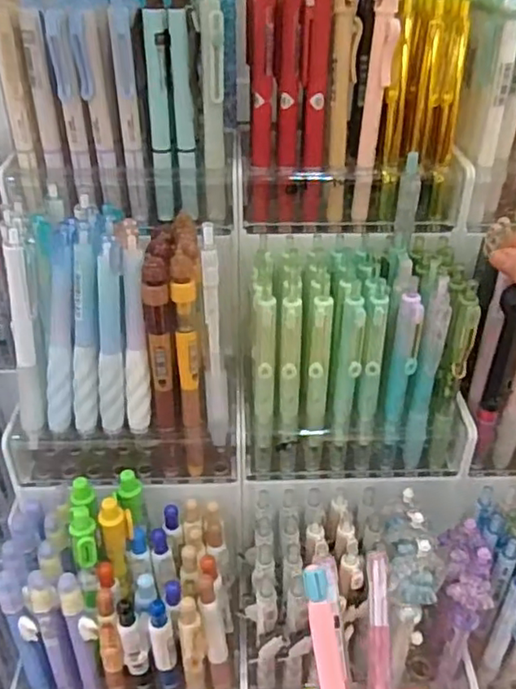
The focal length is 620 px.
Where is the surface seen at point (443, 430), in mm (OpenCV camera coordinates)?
(115, 53, 385)

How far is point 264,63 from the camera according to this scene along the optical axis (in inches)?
13.49

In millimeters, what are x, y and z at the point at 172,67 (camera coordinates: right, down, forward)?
(-47, -154, 343)

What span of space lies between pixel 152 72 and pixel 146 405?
18.9 cm

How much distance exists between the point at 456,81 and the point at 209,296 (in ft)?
0.612

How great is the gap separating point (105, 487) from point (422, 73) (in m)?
0.303

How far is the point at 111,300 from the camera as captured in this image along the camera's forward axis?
0.327 meters

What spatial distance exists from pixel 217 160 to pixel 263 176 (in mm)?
29

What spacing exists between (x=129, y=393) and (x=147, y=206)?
116 mm

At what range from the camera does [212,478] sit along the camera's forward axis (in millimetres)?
396

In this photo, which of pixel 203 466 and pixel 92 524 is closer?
pixel 92 524

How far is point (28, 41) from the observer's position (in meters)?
0.330

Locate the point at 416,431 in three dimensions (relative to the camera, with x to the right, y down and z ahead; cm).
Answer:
(9.9, 5.4, 38.7)

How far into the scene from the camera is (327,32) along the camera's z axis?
1.092ft

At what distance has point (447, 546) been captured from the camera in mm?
350

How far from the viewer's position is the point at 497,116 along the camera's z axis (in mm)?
360

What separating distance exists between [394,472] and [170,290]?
19.0cm

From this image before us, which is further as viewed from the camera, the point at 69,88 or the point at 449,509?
the point at 449,509

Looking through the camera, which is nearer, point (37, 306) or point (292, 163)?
point (37, 306)

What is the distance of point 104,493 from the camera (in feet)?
1.222

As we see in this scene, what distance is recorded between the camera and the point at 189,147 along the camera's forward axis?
0.367 meters
